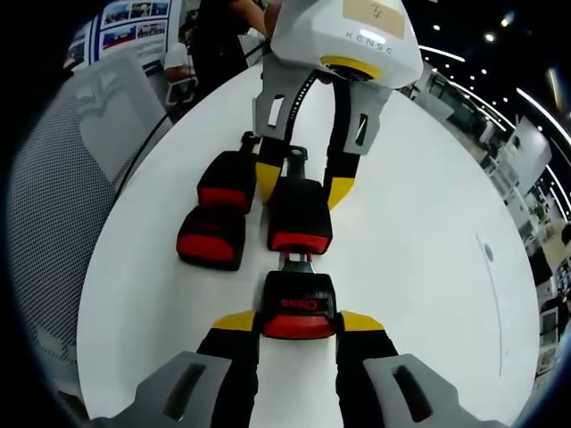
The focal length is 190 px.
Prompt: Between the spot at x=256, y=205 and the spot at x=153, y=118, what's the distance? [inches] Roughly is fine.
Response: ~10 inches

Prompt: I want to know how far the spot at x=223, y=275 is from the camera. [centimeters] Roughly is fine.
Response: Maybe 14 centimeters.

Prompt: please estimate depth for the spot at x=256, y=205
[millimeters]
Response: I'd estimate 191 millimeters.

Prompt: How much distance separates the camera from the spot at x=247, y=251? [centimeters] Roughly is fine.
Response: It's 16 centimeters away.

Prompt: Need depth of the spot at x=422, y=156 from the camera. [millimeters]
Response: Depth: 364 millimeters.

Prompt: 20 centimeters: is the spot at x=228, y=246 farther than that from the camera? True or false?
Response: False

